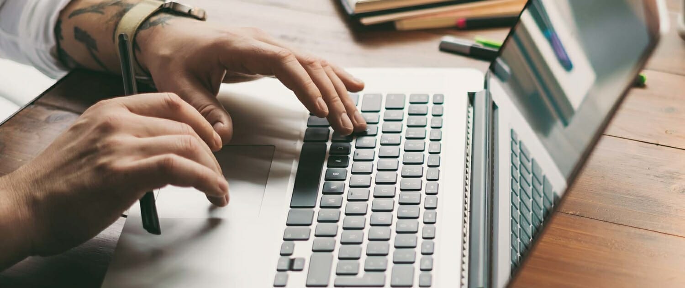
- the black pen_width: 9 mm.
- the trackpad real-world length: 95 mm.
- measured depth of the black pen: 711 mm.
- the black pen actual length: 147 mm.
